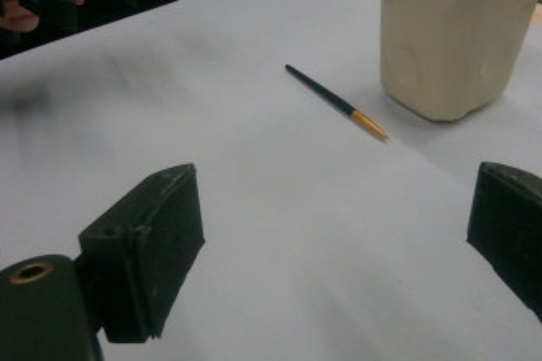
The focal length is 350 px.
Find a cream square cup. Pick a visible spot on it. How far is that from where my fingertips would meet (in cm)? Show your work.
Where the fingertips would meet: at (338, 213), depth ≈ 11.2 cm
Cream square cup: at (452, 53), depth ≈ 22.3 cm
Ahead = object depth - fingertip depth = 22.3 - 11.2 = 11.1 cm
Right of the fingertips ≈ 8.2 cm
Down from the fingertips ≈ -9.6 cm
Total distance = √(ahead² + right² + down²) = √(11.1² + 8.2² + (-9.6)²) = 16.8 cm
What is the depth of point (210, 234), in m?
0.224
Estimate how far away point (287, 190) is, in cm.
24.1
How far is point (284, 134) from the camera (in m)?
0.283
